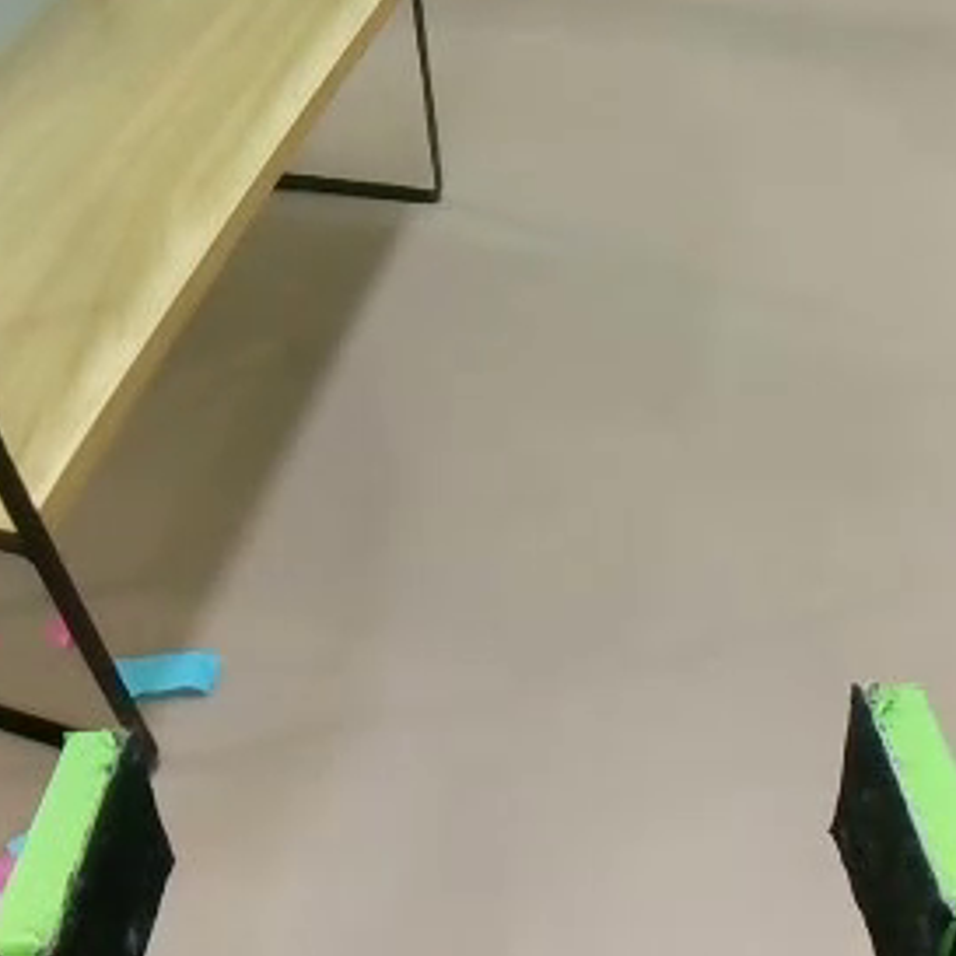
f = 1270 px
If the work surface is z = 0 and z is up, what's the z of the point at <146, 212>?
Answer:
161 millimeters.
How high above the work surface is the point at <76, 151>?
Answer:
162 millimeters.
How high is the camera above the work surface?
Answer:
463 millimeters.
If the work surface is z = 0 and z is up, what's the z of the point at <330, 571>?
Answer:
0 millimeters.
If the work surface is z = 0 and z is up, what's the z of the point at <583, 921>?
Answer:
0 millimeters.
